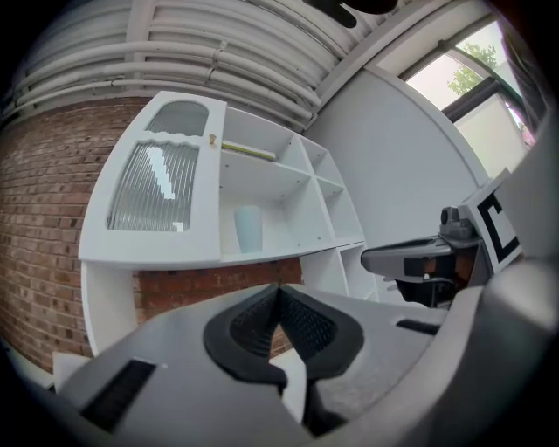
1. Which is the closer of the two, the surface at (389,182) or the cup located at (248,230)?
That would be the cup located at (248,230).
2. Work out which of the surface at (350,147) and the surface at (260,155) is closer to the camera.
The surface at (260,155) is in front.
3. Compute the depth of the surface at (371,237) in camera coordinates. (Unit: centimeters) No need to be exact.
Looks like 86 cm.
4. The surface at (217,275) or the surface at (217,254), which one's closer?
The surface at (217,254), by the look of it.
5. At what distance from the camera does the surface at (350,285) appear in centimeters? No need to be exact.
64 cm or so.
